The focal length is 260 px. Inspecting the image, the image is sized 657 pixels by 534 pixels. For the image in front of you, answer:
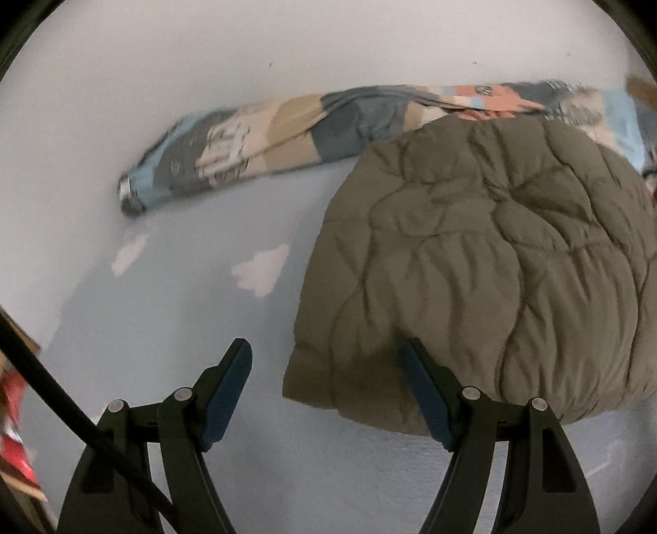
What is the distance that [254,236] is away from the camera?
358mm

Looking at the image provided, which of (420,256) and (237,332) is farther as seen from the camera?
(237,332)

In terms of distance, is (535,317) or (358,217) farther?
(358,217)

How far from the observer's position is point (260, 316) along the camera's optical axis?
251mm

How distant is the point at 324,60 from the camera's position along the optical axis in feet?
2.23

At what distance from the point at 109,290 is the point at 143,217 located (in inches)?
11.49

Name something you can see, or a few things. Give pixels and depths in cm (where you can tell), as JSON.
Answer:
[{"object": "pale blue bedsheet", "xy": [205, 297], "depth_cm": 29.0}, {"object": "olive quilted jacket", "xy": [487, 263], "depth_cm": 12.6}, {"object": "white wall", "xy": [205, 60]}, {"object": "rolled patchwork blanket", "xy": [263, 143], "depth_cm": 46.6}]

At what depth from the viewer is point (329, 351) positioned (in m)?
0.13

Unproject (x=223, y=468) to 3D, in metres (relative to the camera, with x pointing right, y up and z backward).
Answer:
(-0.084, -0.160, -0.143)

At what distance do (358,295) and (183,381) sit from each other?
202 millimetres

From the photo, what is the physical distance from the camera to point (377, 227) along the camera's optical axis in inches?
6.70

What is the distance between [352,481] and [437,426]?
0.11 m

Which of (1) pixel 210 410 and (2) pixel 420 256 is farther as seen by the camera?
(2) pixel 420 256

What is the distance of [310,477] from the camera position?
0.13 m

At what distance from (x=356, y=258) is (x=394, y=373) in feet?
0.24

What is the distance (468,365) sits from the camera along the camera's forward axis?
0.11m

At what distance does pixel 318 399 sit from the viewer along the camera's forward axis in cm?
13.2

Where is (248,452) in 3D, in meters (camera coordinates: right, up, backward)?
(-0.063, -0.144, -0.153)
